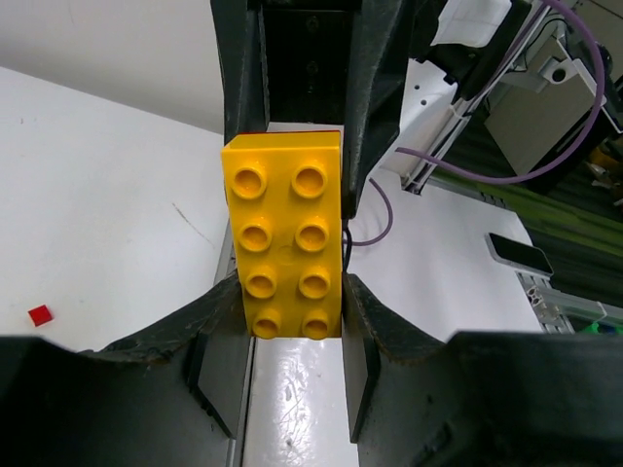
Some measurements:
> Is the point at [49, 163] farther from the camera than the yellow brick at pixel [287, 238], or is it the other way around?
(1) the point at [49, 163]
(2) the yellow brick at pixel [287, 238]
1
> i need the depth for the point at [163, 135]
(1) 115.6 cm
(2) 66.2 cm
2
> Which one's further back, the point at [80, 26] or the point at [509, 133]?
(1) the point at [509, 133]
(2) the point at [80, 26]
1
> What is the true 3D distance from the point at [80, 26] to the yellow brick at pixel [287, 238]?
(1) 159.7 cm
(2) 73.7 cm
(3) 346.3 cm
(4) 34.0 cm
2
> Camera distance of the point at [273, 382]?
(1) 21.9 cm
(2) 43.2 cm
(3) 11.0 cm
2
